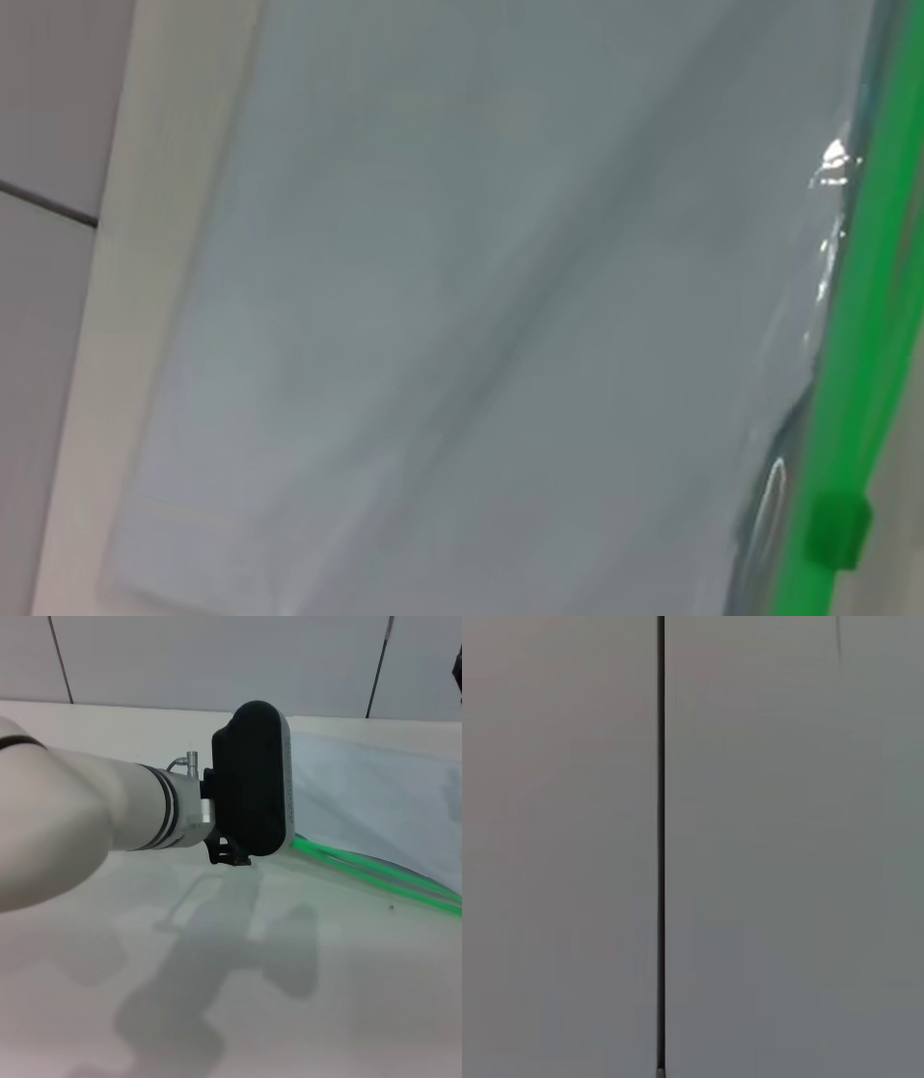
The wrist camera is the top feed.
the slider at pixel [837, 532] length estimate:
1.6 centimeters
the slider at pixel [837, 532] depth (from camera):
25.4 centimeters
